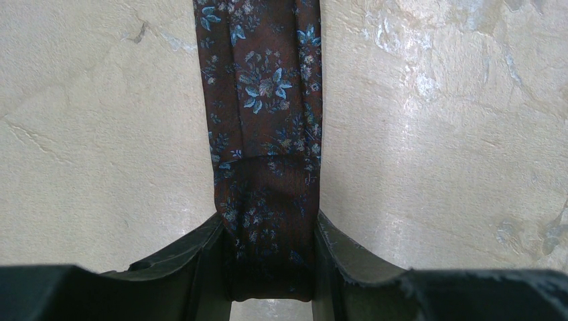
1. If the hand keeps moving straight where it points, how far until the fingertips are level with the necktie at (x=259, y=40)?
About 0.059m.
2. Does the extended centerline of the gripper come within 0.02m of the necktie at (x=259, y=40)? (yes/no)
No.
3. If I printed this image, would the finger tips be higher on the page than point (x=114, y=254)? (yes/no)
Yes.
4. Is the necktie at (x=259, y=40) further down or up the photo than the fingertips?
Up.
